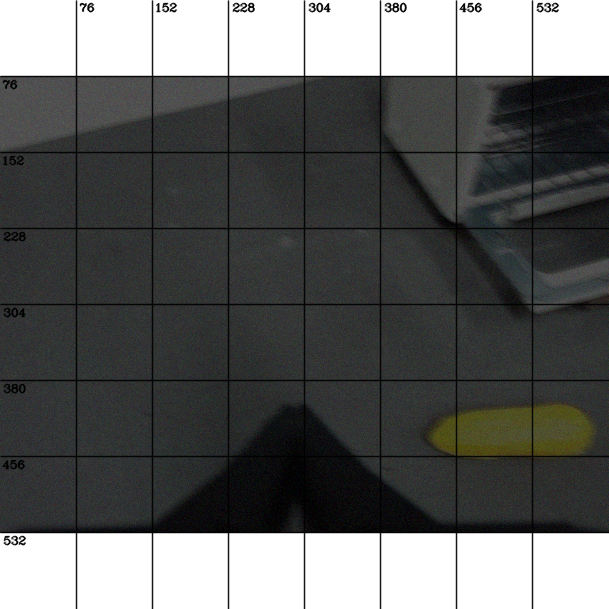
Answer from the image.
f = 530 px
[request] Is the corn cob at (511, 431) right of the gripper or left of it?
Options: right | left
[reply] right
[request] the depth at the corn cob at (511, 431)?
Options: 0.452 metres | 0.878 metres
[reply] 0.452 metres
